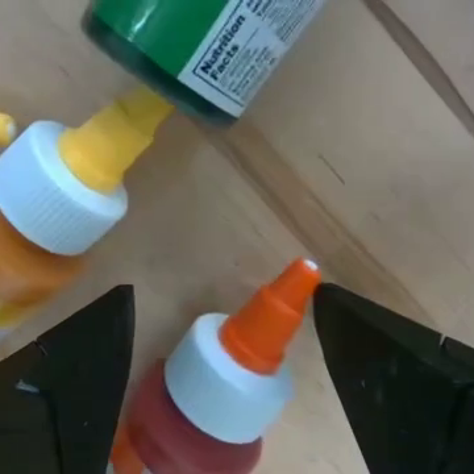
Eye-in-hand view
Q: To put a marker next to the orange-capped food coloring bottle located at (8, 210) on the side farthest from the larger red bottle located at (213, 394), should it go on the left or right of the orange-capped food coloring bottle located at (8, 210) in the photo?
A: left
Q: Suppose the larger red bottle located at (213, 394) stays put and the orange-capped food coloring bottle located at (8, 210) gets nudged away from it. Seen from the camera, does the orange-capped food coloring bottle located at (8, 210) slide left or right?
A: left
